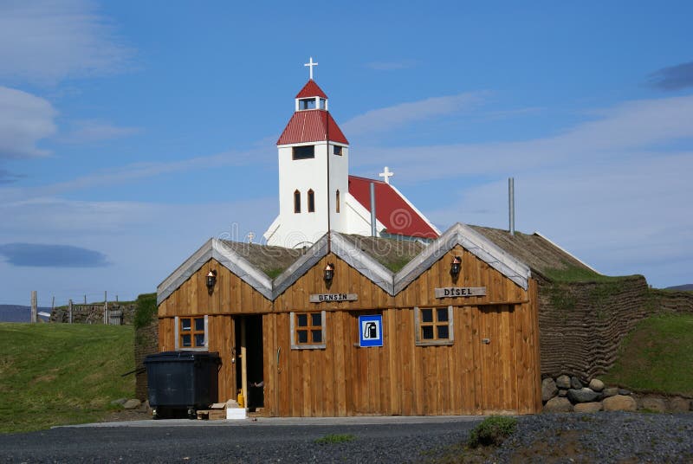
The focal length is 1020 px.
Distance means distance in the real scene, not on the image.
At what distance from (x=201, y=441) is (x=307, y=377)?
22.9 feet

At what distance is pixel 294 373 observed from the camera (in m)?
25.6

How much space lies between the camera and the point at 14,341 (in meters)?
40.1

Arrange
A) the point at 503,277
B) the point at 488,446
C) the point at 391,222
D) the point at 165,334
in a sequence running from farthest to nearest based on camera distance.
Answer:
the point at 391,222, the point at 165,334, the point at 503,277, the point at 488,446

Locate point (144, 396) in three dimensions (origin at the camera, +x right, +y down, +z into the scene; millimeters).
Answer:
(-5764, 4678, 29156)

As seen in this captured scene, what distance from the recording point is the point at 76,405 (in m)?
31.0

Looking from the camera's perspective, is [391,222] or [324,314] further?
[391,222]

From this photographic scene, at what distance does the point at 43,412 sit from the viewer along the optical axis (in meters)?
29.3

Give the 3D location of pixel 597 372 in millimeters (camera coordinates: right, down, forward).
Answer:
(5928, 3328, 24188)

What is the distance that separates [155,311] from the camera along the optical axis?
28.9 meters

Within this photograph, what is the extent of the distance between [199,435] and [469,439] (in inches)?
306

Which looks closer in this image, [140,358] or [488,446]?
[488,446]

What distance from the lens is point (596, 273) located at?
29.7 metres

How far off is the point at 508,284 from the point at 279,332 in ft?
20.3

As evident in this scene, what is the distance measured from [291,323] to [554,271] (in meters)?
6.84

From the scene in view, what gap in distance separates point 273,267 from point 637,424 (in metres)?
14.4

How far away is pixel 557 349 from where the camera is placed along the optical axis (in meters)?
23.8

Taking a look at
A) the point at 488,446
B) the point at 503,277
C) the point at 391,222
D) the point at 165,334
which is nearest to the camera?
the point at 488,446

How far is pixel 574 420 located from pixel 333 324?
10998mm

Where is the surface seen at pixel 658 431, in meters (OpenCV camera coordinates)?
(4.29, 2.75, 14.07)

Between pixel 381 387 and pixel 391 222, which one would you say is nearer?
pixel 381 387

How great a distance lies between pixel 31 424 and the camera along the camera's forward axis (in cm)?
2548

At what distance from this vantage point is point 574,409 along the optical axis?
23172 millimetres
